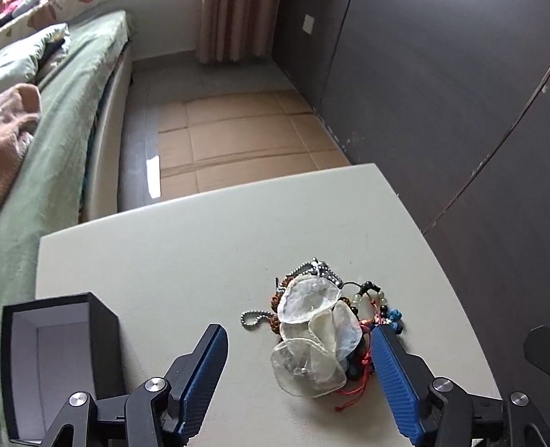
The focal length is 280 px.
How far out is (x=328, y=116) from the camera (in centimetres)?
110.8

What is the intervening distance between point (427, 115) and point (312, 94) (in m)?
0.681

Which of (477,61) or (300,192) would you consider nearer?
(300,192)

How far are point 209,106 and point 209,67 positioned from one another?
45.4 cm

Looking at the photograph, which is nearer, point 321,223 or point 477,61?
point 321,223

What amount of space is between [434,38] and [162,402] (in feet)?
2.674

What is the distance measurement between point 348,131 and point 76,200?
2.977 ft

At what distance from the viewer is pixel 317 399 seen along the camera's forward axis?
0.638ft

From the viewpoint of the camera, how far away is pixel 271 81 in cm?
136.8

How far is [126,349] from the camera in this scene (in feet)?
0.656

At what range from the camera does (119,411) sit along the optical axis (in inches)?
2.39

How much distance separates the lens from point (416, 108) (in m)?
0.653

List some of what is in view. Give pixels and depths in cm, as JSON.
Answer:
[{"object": "dark panelled wall", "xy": [455, 75], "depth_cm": 49.6}, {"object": "white table", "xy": [204, 249], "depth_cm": 26.6}]

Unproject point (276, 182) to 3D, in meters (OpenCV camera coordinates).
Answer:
(0.001, -0.047, 0.325)

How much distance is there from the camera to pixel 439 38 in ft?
1.643

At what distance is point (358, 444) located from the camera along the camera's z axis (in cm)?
17.0

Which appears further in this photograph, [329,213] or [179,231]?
[329,213]

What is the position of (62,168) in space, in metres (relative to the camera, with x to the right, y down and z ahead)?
(-0.343, -0.099, 0.352)
